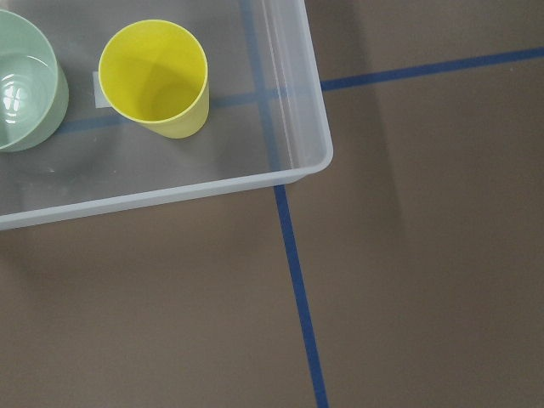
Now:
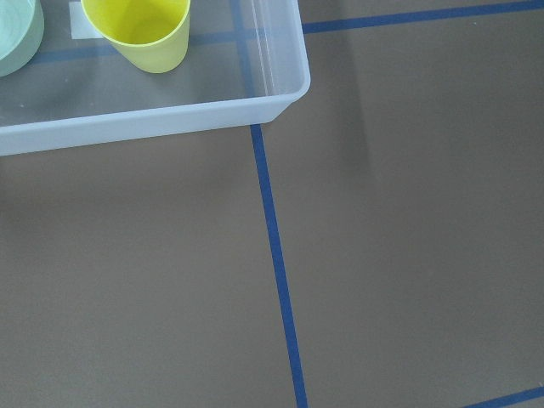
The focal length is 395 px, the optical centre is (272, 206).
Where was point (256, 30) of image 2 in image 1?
[278, 89]
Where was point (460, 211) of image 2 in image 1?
[503, 271]
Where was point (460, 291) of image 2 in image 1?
[507, 360]
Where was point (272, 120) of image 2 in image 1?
[296, 180]
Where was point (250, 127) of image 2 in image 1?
[273, 188]
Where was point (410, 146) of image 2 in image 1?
[445, 203]
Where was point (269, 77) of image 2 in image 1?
[292, 137]
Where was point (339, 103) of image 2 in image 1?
[366, 160]
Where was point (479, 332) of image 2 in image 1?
out of view
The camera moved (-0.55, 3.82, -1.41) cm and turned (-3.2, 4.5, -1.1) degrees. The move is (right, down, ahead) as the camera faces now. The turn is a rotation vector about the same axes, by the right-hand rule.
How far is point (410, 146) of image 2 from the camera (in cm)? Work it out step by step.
Match in image 1: (445, 203)
Lens distortion: small
Corrected for the turn = (445, 203) rotated by (3.2, -4.5, 1.1) degrees = (410, 184)
Parallax in y = 184 - 146 = 38 px
Pixels from centre = 184 - 206 = -22 px
Depth = (focal length × move down - pixels from centre × move ahead) / parallax = (395 × 3.82 - (-22) × (-1.41)) / 38 = (1508.9 - 31.02) / 38 = 1477.88 / 38 = 38.9 cm
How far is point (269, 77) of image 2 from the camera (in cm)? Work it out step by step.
Match in image 1: (292, 137)
Lens distortion: small
Corrected for the turn = (292, 137) rotated by (3.2, -4.5, 1.1) degrees = (263, 114)
Parallax in y = 114 - 77 = 37 px
Pixels from centre = 114 - 206 = -92 px
Depth = (focal length × move down - pixels from centre × move ahead) / parallax = (395 × 3.82 - (-92) × (-1.41)) / 37 = (1508.9 - 129.72) / 37 = 1379.18 / 37 = 37.3 cm
